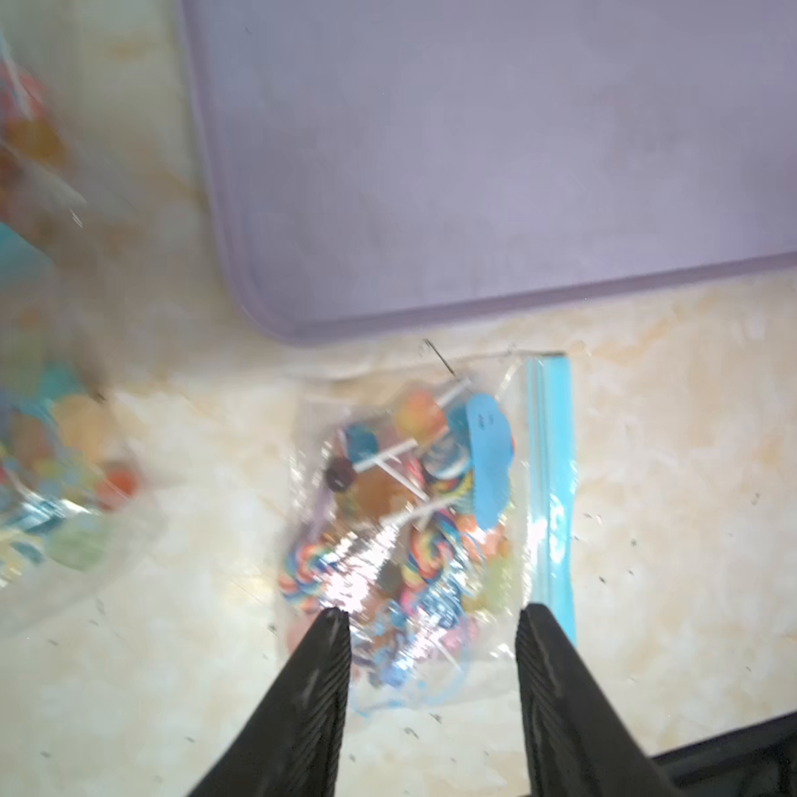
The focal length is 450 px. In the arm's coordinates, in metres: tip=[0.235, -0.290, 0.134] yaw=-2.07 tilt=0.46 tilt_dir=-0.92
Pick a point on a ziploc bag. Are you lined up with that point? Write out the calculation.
Ziploc bag: pixel (429, 538)
Spot straight below the gripper: (375, 487)
Error right in the image ≈ 0.025 m
Error up in the image ≈ -0.024 m
Image right, in the arm's axes = (cos(yaw), sin(yaw)) = (cos(-2.07), sin(-2.07)) = (-0.479, -0.878)
Image up, in the arm's axes = (-sin(yaw), cos(yaw)) = (0.878, -0.479)
Move = error right · image right + error up · image up = 0.025 · (-0.479, -0.878) + (-0.024) · (0.878, -0.479) = (-0.033, -0.010) m
Target = tip + move = (0.235, -0.290) + (-0.033, -0.010) = (0.202, -0.300) m
Distance to move = √((-0.033)² + (-0.010)²) = 0.034 m
Lined up (within 0.02 m)? 0.034 ≥ 0.02, so no
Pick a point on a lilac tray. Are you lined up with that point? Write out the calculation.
Lilac tray: pixel (459, 159)
Spot straight below the gripper: (375, 487)
Error right in the image ≈ 0.040 m
Error up in the image ≈ 0.144 m
Image right, in the arm's axes = (cos(yaw), sin(yaw)) = (cos(-2.07), sin(-2.07)) = (-0.479, -0.878)
Image up, in the arm's axes = (-sin(yaw), cos(yaw)) = (0.878, -0.479)
Move = error right · image right + error up · image up = 0.040 · (-0.479, -0.878) + 0.144 · (0.878, -0.479) = (0.107, -0.104) m
Target = tip + move = (0.235, -0.290) + (0.107, -0.104) = (0.342, -0.394) m
Distance to move = √(0.107² + (-0.104)²) = 0.149 m
Lined up (within 0.02 m)? 0.149 ≥ 0.02, so no
